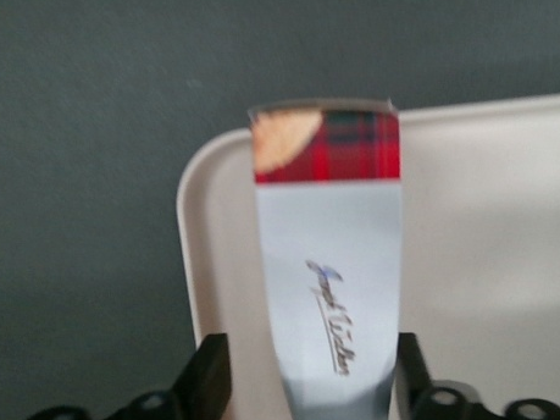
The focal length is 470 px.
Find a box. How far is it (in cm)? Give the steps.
Position in the image: (327, 252)
Edges: (266, 295), (399, 287)
Size in pixels = √((399 − 266)² + (295 − 287)²) = 133 px
Physical size ≈ 3.6 cm
Distance = focal length × physical size ÷ size in pixels = 470 × 3.6 ÷ 133 = 12.7 cm
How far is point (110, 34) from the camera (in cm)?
19.9
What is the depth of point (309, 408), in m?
0.14
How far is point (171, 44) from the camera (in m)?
0.20
